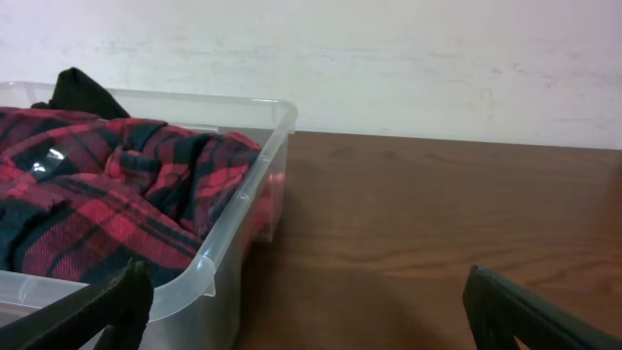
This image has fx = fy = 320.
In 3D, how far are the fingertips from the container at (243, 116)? 29.3 cm
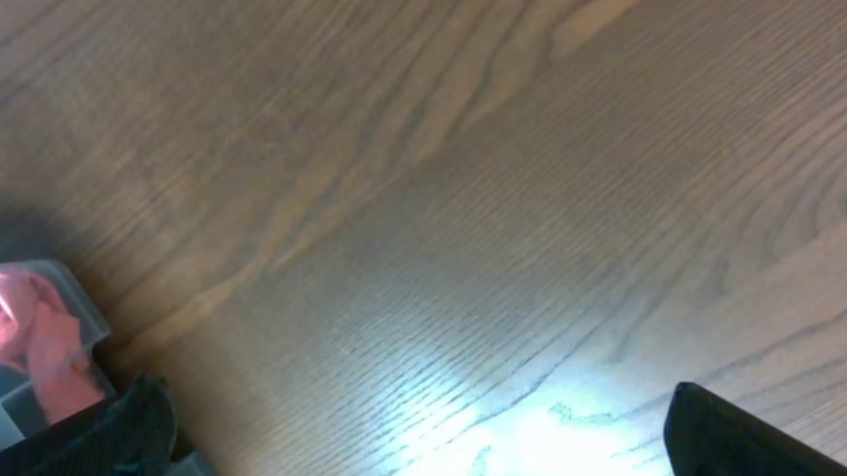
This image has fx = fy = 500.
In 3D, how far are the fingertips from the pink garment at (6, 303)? 30.5 cm
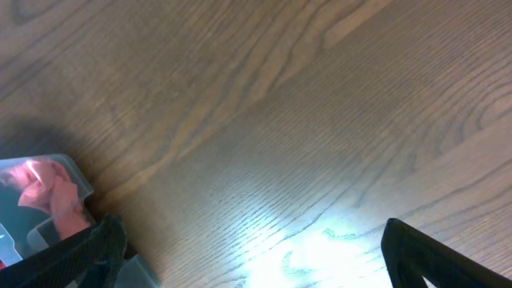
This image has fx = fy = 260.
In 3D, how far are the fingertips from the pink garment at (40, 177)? 30.5 cm
